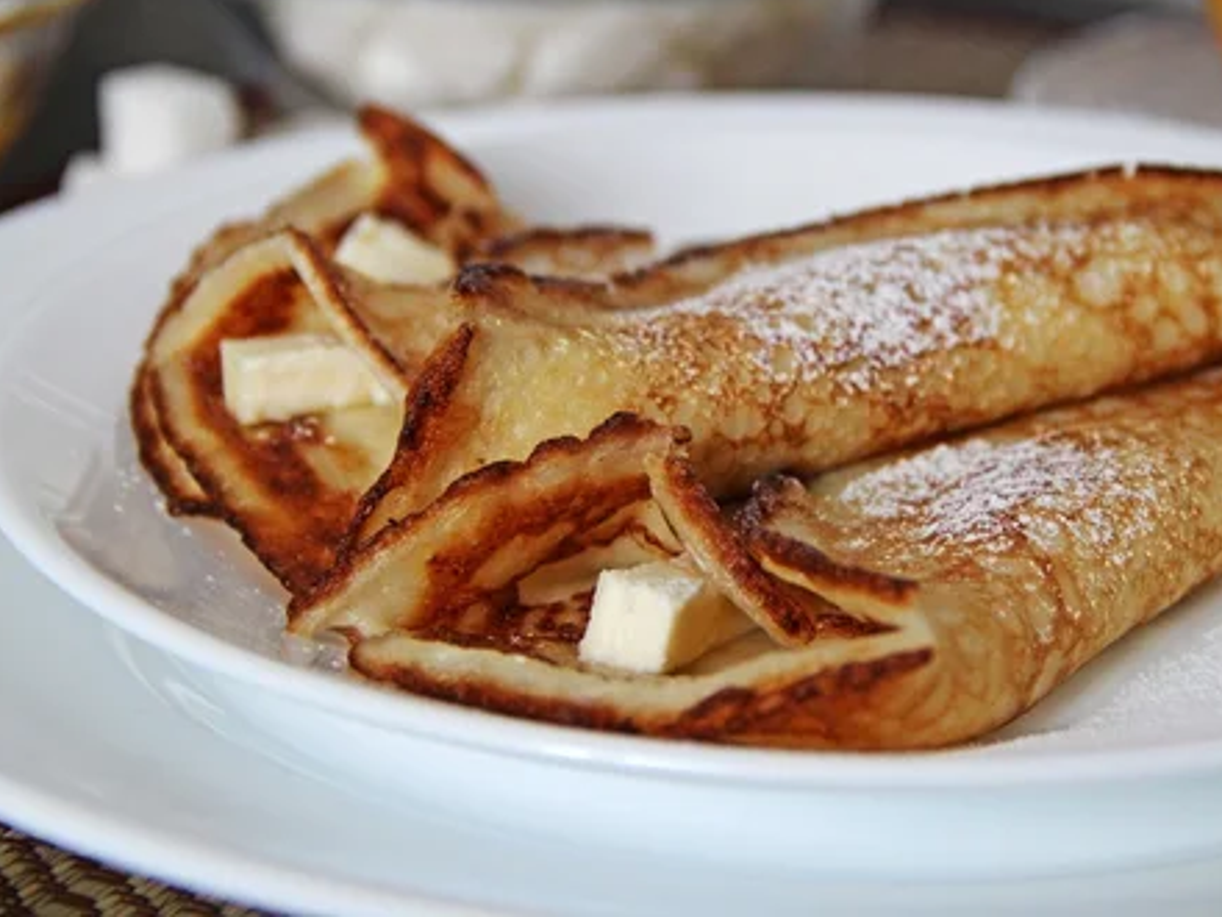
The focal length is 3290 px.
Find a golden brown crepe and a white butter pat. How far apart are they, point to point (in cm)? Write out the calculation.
Golden brown crepe: at (895, 551), depth ≈ 41.4 cm
White butter pat: at (656, 618), depth ≈ 38.9 cm
Offset across the image ≈ 3.0 cm
Depth offset = 41.4 − 38.9 = 2.5 cm
Straight-line distance = √(offset across the image² + depth offset²) = √(3.0² + 2.5²) = 3.9 cm
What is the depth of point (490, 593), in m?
0.411
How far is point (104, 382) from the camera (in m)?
0.469
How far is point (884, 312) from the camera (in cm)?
45.8
